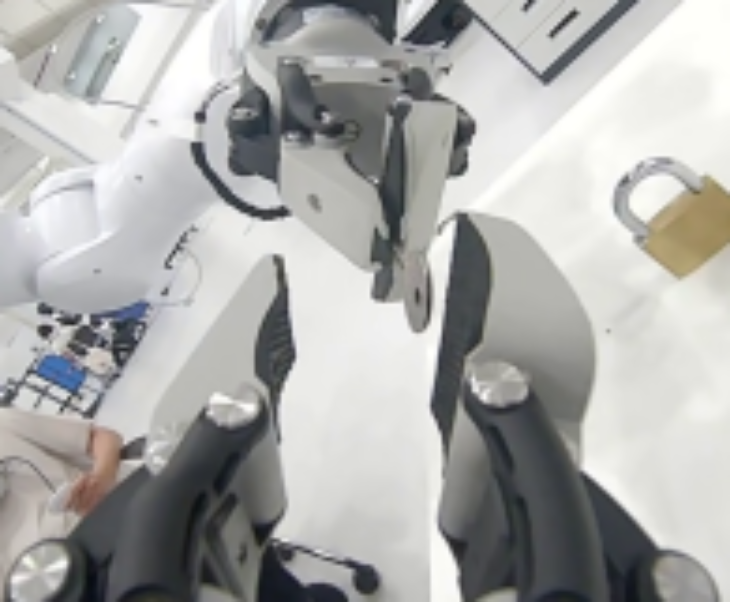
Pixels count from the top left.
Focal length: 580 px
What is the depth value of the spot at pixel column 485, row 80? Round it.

Roughly 2.7 meters from the viewpoint.

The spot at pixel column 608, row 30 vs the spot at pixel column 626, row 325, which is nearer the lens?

The spot at pixel column 626, row 325 is nearer the lens.

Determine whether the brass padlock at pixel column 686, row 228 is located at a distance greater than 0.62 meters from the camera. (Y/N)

N.

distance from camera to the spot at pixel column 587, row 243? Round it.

Approximately 0.4 meters.

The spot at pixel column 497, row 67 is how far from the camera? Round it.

I'd say 2.7 meters.

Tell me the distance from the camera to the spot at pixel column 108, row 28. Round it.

Somewhere near 4.7 meters.

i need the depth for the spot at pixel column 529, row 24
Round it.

About 2.0 meters.

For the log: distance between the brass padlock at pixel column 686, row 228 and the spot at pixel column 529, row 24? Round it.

Somewhere around 2.1 meters.

